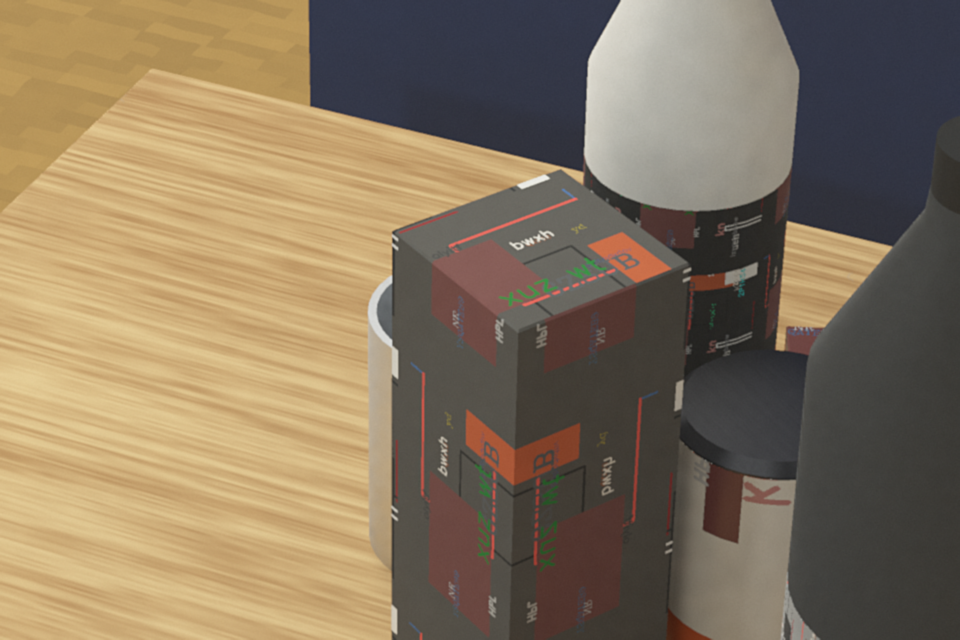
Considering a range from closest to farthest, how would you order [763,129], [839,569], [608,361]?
[839,569], [608,361], [763,129]

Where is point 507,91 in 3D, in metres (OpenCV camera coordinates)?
(0.015, -0.121, 1.650)

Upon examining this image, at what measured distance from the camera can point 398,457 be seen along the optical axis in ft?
3.540

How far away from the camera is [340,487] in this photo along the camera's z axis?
4.007 feet

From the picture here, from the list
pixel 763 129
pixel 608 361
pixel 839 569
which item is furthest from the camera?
pixel 763 129

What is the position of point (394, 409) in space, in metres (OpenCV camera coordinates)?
(-0.029, 0.031, 1.070)

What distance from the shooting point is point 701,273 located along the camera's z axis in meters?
1.128

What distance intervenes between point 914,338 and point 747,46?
259 mm

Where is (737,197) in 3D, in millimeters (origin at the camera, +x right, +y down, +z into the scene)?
(92, -44, 1114)

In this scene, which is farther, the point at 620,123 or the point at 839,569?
the point at 620,123

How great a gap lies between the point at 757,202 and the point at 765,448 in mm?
103

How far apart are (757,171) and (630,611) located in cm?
16.3

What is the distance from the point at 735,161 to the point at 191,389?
0.923ft

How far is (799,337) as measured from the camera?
1.260 meters

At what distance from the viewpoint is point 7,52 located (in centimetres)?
311.0

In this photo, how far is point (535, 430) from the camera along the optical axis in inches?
39.79

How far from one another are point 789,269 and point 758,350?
0.810 feet

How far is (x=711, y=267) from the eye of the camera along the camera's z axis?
1.127 meters

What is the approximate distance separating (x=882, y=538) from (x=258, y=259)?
0.528 metres

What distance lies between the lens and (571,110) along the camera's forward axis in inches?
64.55

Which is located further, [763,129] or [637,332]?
[763,129]

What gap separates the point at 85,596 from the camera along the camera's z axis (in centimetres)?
116.4
